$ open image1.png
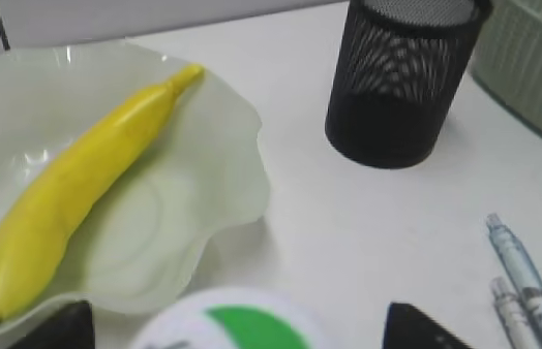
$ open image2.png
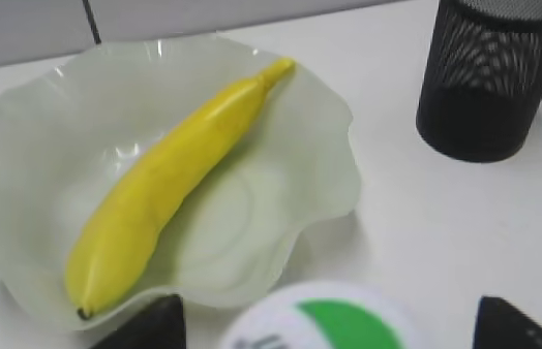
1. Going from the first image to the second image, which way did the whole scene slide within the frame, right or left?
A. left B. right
B
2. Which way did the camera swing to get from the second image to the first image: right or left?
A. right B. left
A
